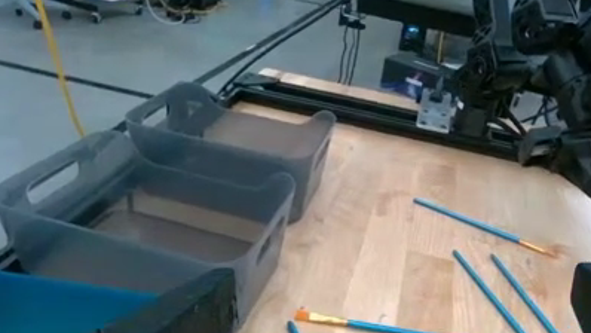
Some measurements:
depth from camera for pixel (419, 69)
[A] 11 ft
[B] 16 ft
[A] 11 ft
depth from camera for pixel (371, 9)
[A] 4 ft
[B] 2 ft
[A] 4 ft
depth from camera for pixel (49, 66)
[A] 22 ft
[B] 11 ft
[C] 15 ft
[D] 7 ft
[B] 11 ft
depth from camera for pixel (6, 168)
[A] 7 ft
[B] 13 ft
[A] 7 ft
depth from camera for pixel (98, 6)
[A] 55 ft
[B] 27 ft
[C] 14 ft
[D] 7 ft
[C] 14 ft
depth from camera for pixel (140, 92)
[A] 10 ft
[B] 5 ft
[A] 10 ft
